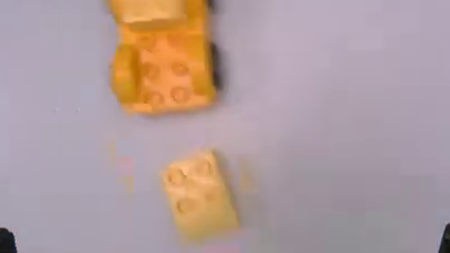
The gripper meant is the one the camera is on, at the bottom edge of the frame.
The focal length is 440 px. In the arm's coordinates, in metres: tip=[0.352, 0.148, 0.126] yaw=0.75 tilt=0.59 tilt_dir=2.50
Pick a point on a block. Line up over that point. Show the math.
Block: at (204, 213)
Where the gripper would land: (261, 185)
Offset right in the picture: about -0.031 m
Offset up in the picture: about -0.014 m
Picture right, in the arm's axes = (cos(yaw), sin(yaw)) = (cos(0.75), sin(0.75)) = (0.732, 0.682)
Picture up, in the arm's axes = (-sin(yaw), cos(yaw)) = (-0.682, 0.732)
Move = offset right * picture right + offset up * picture up = -0.031 * (0.732, 0.682) + (-0.014) * (-0.682, 0.732) = (-0.013, -0.031) m
Goal = tip + move = (0.352, 0.148) + (-0.013, -0.031) = (0.339, 0.117) m
Distance to move = sqrt((-0.013)^2 + (-0.031)^2) = 0.034 m
Lined up before moving (within 0.02 m)? 0.034 >= 0.02, so no
